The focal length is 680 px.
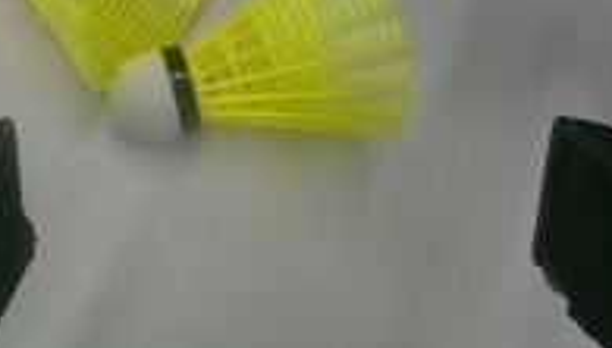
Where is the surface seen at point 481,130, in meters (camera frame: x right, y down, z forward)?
(0.064, -0.017, 0.262)

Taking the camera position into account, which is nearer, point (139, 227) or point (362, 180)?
point (139, 227)

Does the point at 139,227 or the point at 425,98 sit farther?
the point at 425,98

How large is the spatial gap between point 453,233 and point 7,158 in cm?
18.0

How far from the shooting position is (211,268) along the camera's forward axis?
0.652 ft

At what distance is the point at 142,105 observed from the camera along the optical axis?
188 millimetres

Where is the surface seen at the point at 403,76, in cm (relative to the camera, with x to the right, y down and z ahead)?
(2.7, -2.8, 19.8)

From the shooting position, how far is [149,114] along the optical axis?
0.621 ft

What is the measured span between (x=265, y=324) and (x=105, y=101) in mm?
83

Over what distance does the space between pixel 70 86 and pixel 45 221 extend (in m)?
0.04

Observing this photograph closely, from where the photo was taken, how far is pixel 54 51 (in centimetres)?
20.6

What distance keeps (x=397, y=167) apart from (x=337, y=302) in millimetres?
55

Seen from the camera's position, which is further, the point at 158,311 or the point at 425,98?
the point at 425,98

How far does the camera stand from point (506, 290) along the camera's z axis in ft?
0.77

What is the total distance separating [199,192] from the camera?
20.7 cm

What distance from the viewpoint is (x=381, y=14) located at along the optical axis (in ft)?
0.63

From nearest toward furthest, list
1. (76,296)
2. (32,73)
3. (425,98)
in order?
(76,296) → (32,73) → (425,98)

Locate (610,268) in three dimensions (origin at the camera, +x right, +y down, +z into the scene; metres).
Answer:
(0.036, 0.011, 0.089)

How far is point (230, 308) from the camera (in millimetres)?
196

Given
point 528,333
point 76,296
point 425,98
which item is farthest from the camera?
point 425,98

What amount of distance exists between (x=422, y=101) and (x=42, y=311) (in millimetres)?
152

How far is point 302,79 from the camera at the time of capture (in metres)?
0.19

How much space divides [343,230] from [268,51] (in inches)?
2.54
